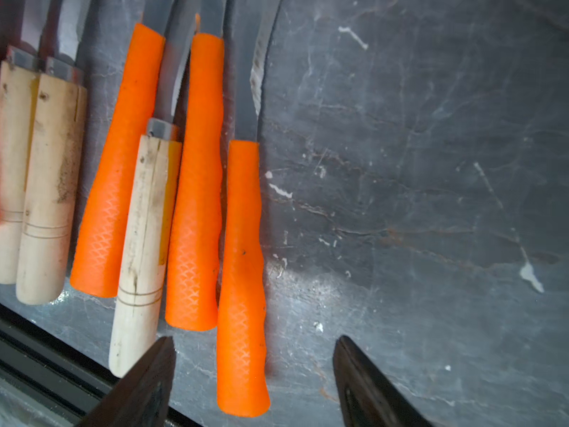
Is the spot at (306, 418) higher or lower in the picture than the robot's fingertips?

lower

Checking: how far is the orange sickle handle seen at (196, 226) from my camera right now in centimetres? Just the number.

12.7

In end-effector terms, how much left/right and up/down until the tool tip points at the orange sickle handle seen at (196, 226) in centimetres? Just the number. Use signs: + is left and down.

[3.2, -2.6]

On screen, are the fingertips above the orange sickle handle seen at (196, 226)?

no

